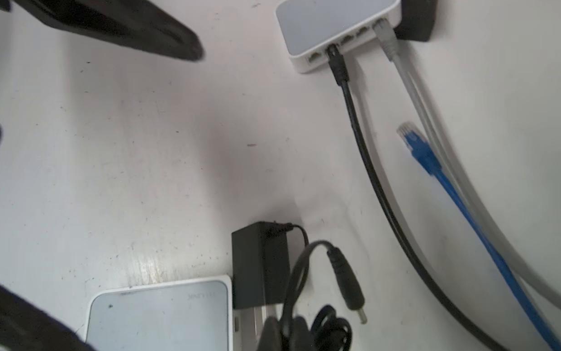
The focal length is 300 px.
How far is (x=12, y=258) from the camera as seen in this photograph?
0.869ft

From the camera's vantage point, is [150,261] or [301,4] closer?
[150,261]

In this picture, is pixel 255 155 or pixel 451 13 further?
pixel 451 13

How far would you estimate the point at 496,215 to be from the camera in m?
0.221

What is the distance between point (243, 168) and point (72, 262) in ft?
0.511

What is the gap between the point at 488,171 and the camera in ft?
0.760

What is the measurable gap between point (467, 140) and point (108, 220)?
0.304 meters

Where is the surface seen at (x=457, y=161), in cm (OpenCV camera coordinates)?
(13.9, -1.0, 23.8)

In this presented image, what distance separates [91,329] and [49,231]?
0.335ft

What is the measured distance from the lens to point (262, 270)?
0.652 ft

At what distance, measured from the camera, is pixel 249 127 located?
0.275 metres

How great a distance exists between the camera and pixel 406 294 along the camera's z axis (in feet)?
0.700

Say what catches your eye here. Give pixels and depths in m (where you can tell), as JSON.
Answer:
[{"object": "loose blue plug", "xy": [416, 146], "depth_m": 0.238}, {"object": "thin black cord", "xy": [294, 281]}, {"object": "table", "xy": [134, 153], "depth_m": 0.283}, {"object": "round plug", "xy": [347, 287]}]

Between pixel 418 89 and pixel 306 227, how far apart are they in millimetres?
150

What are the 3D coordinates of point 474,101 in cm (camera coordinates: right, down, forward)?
(16.4, -5.9, 25.2)

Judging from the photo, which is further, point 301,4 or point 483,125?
point 301,4

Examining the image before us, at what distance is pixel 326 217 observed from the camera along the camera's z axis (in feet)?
0.782

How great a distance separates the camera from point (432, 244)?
0.221m
